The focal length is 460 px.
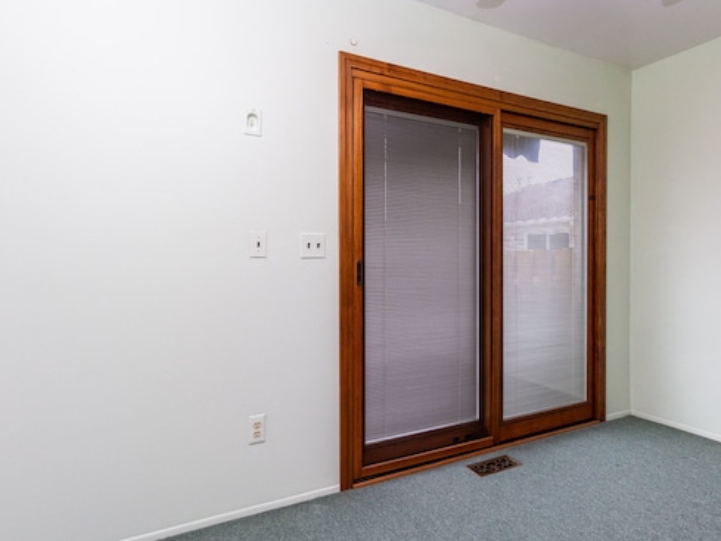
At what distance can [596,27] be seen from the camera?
2.65 meters

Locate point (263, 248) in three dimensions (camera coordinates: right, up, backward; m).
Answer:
(-0.43, 0.10, -2.11)

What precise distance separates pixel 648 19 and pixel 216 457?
322 centimetres

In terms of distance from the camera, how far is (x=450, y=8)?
8.19ft

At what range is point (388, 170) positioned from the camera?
247 cm

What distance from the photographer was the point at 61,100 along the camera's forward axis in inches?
70.9

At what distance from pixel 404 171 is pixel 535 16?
1158 millimetres

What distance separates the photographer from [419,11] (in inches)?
96.7

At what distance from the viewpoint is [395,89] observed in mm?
2381

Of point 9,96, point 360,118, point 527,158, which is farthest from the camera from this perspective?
point 527,158

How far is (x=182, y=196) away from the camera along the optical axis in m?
1.97

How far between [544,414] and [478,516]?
118 cm

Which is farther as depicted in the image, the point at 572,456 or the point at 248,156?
the point at 572,456

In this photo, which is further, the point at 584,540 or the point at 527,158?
the point at 527,158

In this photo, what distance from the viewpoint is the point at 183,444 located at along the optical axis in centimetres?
198

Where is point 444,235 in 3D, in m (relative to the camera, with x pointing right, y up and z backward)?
(0.49, 0.20, -2.63)

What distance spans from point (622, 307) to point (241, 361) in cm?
268

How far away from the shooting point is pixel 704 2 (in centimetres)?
234

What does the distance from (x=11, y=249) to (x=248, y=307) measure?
33.6 inches

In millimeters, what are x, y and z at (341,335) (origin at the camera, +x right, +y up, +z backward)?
(-88, -317, -2260)

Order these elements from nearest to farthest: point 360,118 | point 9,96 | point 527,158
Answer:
point 9,96 < point 360,118 < point 527,158

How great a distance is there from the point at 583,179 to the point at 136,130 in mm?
2725

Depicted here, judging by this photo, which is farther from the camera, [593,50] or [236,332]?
[593,50]
